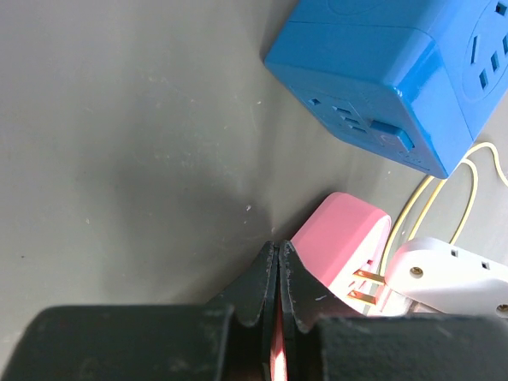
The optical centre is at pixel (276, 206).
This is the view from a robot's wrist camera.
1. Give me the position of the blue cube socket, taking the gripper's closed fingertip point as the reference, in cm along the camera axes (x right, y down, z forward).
(3.1, -5.0, -6.8)
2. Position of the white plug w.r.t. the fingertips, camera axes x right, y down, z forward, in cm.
(7.3, 1.3, 0.1)
